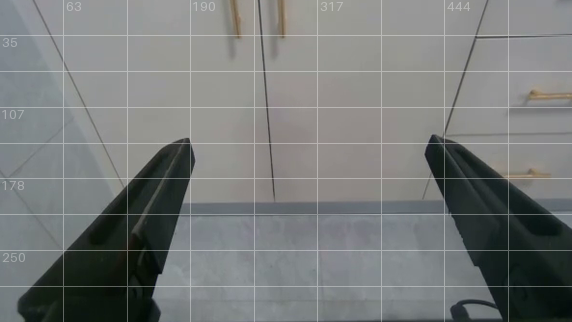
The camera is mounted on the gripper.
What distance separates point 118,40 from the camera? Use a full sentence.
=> From the lens, point 118,40 is about 59.4 centimeters away.
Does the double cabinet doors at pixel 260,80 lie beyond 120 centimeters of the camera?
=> Nope.
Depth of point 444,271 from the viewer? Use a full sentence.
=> The z-distance from the camera to point 444,271 is 83.8 centimeters.
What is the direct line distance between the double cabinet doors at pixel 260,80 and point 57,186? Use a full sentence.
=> The distance from the double cabinet doors at pixel 260,80 to point 57,186 is 47.1 centimeters.
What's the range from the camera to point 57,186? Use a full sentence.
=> Point 57,186 lies at roughly 64.5 centimeters from the camera.
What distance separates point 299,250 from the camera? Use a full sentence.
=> Point 299,250 lies at roughly 89.4 centimeters from the camera.
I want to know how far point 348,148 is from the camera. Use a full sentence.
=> From where the picture was taken, point 348,148 is about 76.7 centimeters away.
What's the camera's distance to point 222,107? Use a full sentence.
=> Point 222,107 lies at roughly 69.1 centimeters from the camera.
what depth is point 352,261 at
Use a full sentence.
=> Point 352,261 lies at roughly 86.4 centimeters from the camera.
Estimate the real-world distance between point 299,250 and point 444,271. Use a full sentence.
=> Point 299,250 and point 444,271 sit about 39.3 centimeters from each other.
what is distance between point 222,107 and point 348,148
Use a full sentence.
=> A string stretched from point 222,107 to point 348,148 would measure 31.3 centimeters.
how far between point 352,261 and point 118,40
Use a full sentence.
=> The Euclidean distance from point 352,261 to point 118,40 measures 75.8 centimeters.
